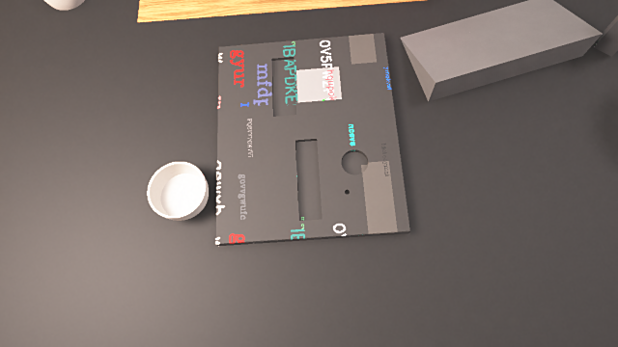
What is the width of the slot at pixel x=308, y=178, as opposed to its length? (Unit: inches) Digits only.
0.8
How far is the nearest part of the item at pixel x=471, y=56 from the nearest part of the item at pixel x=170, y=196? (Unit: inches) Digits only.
8.7
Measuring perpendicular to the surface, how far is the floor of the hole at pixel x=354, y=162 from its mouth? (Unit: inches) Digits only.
0.2
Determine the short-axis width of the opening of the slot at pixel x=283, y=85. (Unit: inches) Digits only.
0.9
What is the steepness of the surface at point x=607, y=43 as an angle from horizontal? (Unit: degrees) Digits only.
90
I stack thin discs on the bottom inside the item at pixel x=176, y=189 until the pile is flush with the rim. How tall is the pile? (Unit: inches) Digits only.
0.8
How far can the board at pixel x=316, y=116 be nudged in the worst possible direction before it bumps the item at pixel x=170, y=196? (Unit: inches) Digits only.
0.3
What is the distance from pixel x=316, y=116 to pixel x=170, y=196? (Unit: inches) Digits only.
6.1
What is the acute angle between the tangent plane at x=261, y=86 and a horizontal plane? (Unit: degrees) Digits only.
0
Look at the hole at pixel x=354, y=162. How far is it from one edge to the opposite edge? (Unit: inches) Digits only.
1.0
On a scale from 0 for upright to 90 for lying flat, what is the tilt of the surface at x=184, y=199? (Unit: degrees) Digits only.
90
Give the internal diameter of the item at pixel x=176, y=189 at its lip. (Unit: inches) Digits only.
1.9
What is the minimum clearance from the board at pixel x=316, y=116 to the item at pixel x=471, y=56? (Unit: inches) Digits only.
0.7
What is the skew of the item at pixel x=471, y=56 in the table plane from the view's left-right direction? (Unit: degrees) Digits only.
16
